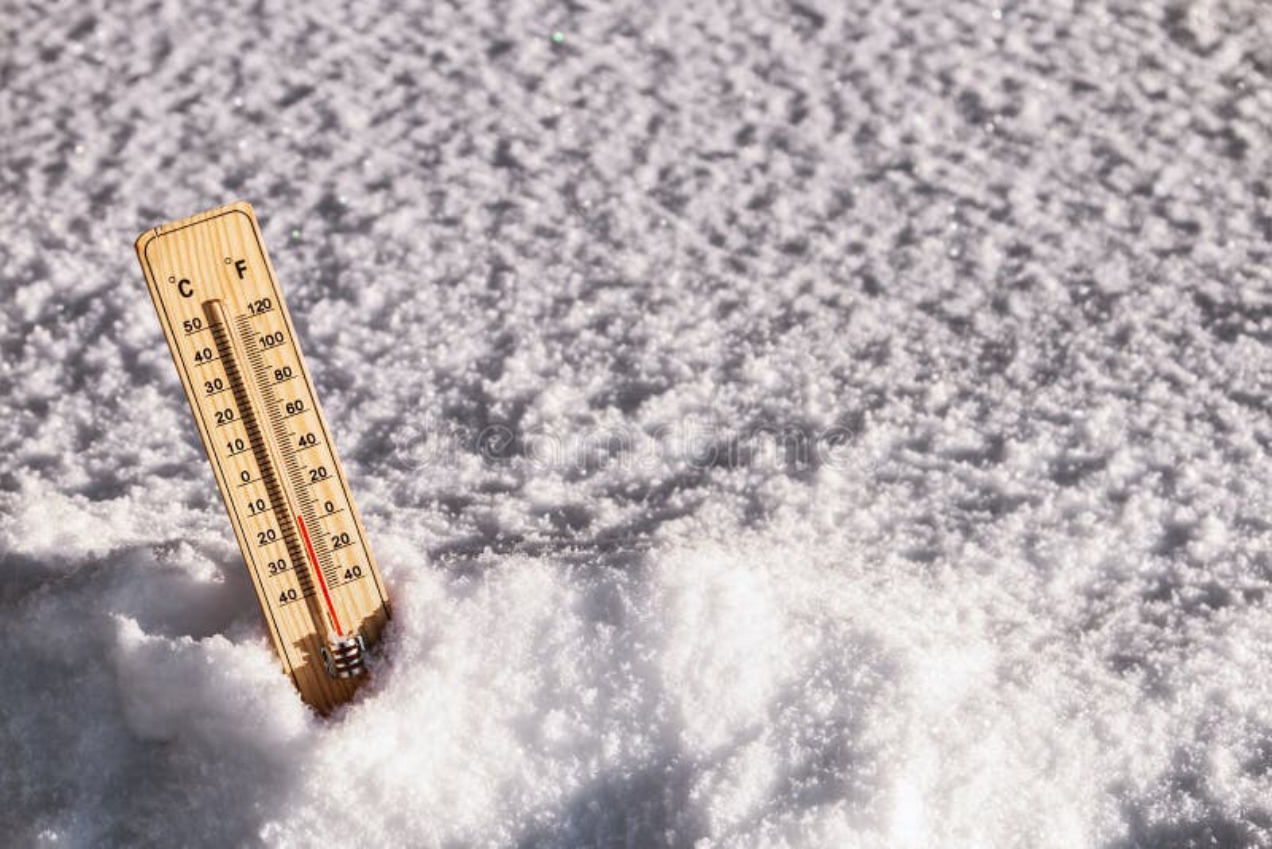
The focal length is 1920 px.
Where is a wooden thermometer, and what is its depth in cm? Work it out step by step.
Pixel: (266, 445)
Opposite edges: (194, 217), (352, 693)
Span in the image = sqrt((352 - 194)^2 + (693 - 217)^2) = 502 px
True span: about 17.5 cm
Distance = focal length * true span / span in the image = 1920 * 17.5 / 502 = 66.9 cm
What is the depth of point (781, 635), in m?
0.705
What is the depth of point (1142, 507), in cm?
80.2
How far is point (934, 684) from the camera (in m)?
0.701
